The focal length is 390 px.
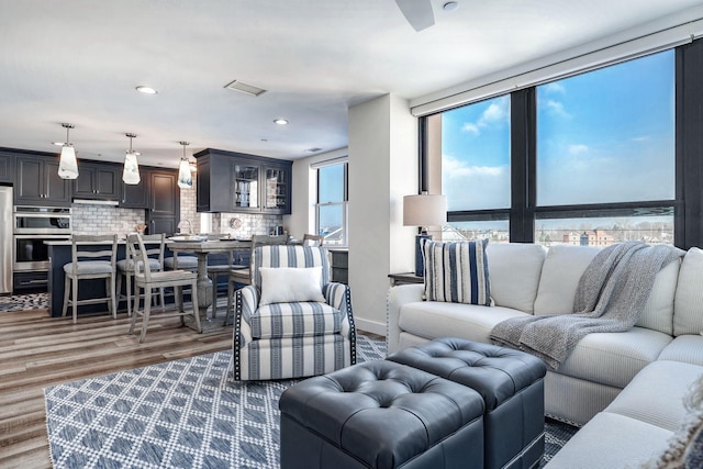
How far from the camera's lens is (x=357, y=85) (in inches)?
142

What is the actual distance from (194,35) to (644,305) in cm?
322

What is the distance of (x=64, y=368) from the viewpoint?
2.82 metres

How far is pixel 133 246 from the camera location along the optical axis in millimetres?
4016

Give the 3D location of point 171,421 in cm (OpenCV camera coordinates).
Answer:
(-93, 97, 202)

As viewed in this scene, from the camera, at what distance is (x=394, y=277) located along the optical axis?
12.1 ft

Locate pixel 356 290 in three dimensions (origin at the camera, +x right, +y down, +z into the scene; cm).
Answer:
(5, 59, 412)

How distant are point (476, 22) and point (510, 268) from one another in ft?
5.48

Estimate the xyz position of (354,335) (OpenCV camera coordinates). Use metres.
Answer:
(0.02, 0.70, 2.70)

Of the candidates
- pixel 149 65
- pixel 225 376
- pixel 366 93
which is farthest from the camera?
pixel 366 93

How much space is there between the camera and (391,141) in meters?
3.83

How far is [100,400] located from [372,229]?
259cm

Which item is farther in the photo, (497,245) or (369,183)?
(369,183)

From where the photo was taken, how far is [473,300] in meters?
2.70

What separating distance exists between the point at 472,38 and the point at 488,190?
1.36m

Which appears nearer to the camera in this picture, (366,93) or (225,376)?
(225,376)

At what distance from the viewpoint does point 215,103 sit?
4.08 m

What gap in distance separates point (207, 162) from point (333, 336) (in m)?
4.53

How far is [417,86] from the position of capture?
3662 mm

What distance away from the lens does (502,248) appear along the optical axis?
9.55 ft

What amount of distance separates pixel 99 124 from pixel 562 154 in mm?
5105

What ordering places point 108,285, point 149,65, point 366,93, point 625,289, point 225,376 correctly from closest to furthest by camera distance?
point 625,289 < point 225,376 < point 149,65 < point 366,93 < point 108,285

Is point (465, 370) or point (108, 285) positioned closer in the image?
point (465, 370)
